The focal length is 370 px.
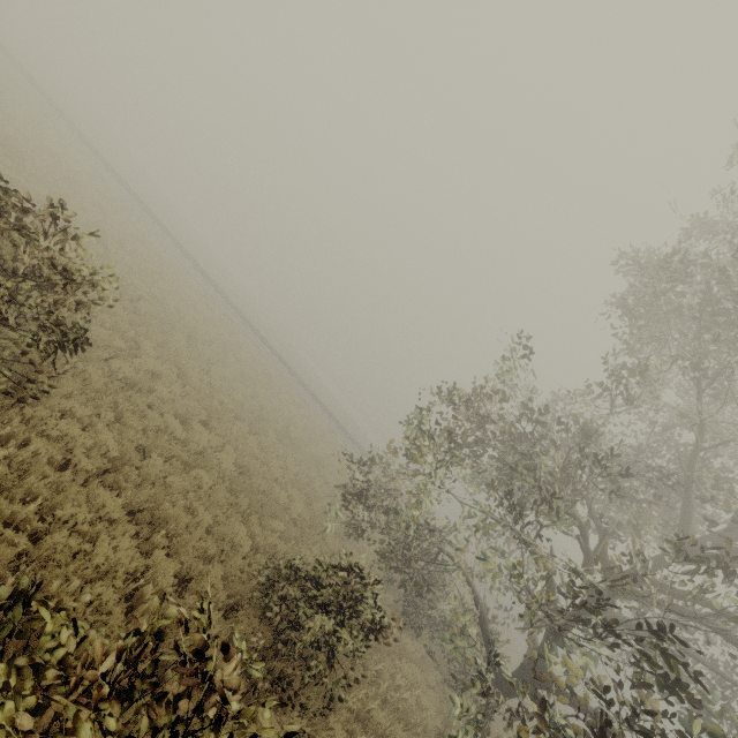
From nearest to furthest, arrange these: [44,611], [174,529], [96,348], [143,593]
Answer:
[44,611] → [143,593] → [174,529] → [96,348]

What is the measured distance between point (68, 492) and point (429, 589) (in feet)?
32.0

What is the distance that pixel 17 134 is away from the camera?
1554 centimetres

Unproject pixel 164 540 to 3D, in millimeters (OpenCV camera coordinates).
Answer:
(-3861, 3230, 6961)

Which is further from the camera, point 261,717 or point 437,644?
point 437,644

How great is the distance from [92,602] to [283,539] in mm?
6311

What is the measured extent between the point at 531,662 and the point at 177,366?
47.1 feet

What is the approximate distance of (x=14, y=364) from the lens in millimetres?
6754

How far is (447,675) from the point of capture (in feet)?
47.1

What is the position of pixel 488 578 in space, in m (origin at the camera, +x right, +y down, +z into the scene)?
(3.80, 6.67, 11.76)

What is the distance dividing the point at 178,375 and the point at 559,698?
1248 centimetres

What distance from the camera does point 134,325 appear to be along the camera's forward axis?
12.6 m

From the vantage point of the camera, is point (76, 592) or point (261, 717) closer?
point (261, 717)

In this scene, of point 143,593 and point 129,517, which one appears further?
point 129,517

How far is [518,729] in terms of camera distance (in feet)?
16.5

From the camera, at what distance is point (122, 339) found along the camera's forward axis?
39.4 ft

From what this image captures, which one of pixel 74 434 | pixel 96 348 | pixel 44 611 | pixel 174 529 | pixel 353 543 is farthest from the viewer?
pixel 353 543

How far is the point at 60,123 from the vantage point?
80.8ft

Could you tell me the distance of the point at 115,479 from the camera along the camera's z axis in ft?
23.8

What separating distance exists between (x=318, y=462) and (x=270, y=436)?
5084 millimetres

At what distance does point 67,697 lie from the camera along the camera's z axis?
2.76 m

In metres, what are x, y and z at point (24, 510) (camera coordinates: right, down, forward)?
(-4.92, 2.02, 5.28)

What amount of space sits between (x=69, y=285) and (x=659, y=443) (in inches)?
598
